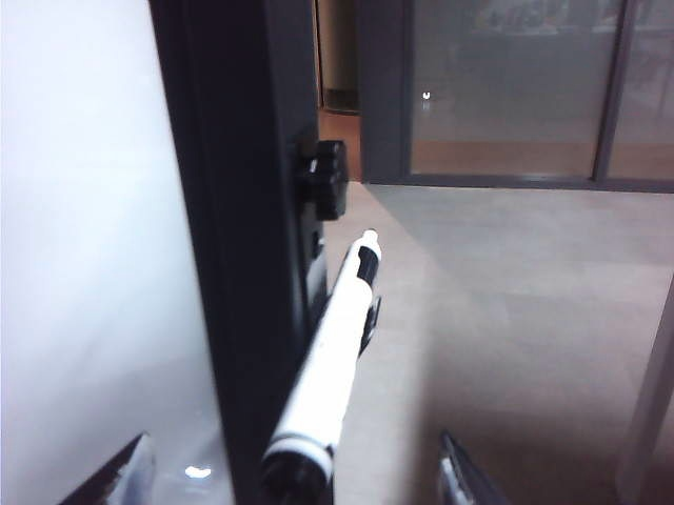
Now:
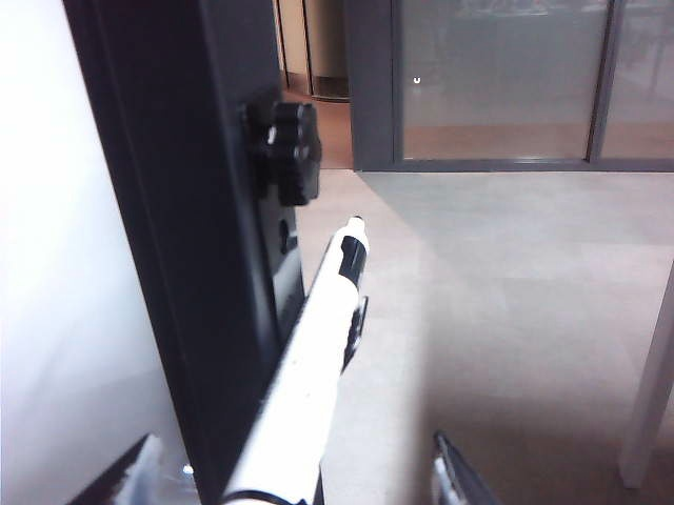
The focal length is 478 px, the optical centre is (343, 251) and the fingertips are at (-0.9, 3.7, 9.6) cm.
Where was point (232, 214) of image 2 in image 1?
[280, 225]
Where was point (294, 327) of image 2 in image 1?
[320, 319]
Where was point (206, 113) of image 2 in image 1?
[267, 149]
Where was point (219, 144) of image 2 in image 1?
[277, 172]
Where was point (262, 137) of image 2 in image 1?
[305, 166]
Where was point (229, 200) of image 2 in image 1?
[278, 214]
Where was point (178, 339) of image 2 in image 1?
[227, 325]
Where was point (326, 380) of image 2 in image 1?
[346, 361]
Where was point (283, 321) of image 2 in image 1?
[312, 313]
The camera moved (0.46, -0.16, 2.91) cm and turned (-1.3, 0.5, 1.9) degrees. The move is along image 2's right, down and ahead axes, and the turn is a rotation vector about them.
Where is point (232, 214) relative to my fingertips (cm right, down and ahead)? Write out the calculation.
In image 1: (280, 225)
Lens distortion: small
With the camera's turn undone = (280, 225) rotated by (1.3, -0.5, -1.9) degrees = (275, 216)
Parallax in x = 275 - 232 = 43 px
Pixels from centre = 275 - 343 = -68 px
Depth = (focal length · move right - pixels from centre · move ahead) / parallax = (478 · 0.46 - (-68) · 2.91) / 43 = (219.88 - (-197.88)) / 43 = 417.76 / 43 = 9.7 cm
Right of the camera = (x - centre x) · depth / focal length = (232 - 343) · 9.7 / 478 = -2.3 cm
Down from the camera = (y - centre y) · depth / focal length = (214 - 251) · 9.7 / 478 = -0.8 cm
From the fingertips = (right, down, depth) - fingertips = (-2.3, -0.8, 9.7) - (-0.9, 3.7, 9.6) = (-1.4, -4.5, 0.1) cm
Between the fingers? no
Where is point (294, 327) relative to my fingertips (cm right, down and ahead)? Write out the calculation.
In image 1: (320, 319)
Lens distortion: small
With the camera's turn undone = (320, 319) rotated by (1.3, -0.5, -1.9) degrees = (318, 309)
Parallax in x = 318 - 294 = 24 px
Pixels from centre = 318 - 343 = -25 px
Depth = (focal length · move right - pixels from centre · move ahead) / parallax = (478 · 0.46 - (-25) · 2.91) / 24 = (219.88 - (-72.75)) / 24 = 292.63 / 24 = 12.2 cm
Right of the camera = (x - centre x) · depth / focal length = (294 - 343) · 12.2 / 478 = -1.3 cm
Down from the camera = (y - centre y) · depth / focal length = (327 - 251) · 12.2 / 478 = 1.9 cm
From the fingertips = (right, down, depth) - fingertips = (-1.3, 1.9, 12.2) - (-0.9, 3.7, 9.6) = (-0.4, -1.8, 2.6) cm
Between the fingers? no
